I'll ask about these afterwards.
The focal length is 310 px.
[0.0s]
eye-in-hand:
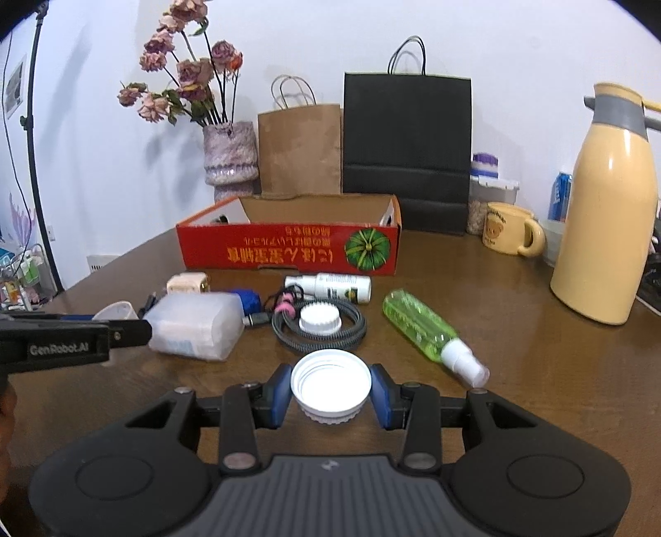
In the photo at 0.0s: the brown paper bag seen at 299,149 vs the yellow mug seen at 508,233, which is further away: The brown paper bag sits farther back.
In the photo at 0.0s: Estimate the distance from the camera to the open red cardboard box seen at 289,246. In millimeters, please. Roughly 407 mm from the viewpoint.
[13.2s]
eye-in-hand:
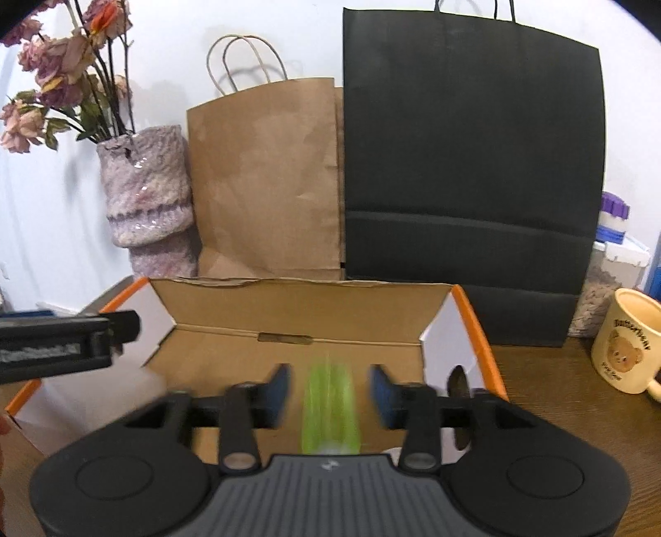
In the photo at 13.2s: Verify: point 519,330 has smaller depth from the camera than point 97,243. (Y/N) Y
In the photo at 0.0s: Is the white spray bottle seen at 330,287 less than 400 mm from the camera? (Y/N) Y
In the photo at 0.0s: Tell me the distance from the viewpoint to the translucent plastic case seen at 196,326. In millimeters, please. Looks like 245 mm.
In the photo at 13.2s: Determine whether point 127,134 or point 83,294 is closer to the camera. It looks like point 127,134 is nearer.
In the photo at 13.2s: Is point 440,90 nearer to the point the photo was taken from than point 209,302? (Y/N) Y
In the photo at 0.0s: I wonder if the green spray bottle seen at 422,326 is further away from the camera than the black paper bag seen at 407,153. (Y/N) N
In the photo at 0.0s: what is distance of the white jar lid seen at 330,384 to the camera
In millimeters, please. Its depth is about 123 mm.
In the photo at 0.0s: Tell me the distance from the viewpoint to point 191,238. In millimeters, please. 423 mm, roughly.
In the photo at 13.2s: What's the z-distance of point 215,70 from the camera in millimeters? About 315 mm from the camera.
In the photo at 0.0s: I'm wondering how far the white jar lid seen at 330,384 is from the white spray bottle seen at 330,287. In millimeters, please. That's roughly 218 mm.
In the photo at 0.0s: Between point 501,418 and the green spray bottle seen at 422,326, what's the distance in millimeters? 186 mm or so.
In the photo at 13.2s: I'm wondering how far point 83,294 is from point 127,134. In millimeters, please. My estimate is 591 mm.
